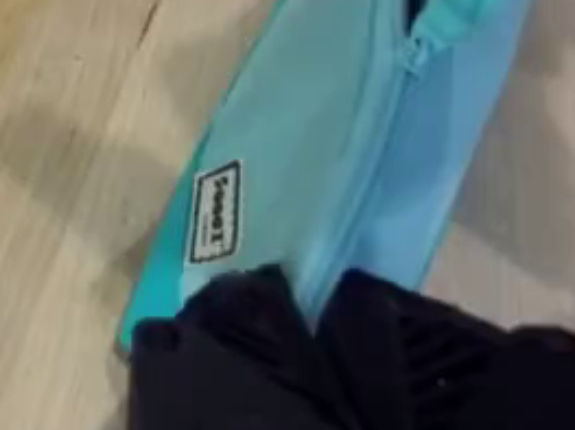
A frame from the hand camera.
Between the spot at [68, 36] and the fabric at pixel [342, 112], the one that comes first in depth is the fabric at pixel [342, 112].
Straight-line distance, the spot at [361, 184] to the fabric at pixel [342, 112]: 22 mm.
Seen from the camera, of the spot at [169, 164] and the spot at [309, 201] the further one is the spot at [169, 164].
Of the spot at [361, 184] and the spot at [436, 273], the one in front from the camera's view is the spot at [361, 184].
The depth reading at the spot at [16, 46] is 313 mm.
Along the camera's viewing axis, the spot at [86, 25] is 330 mm out.
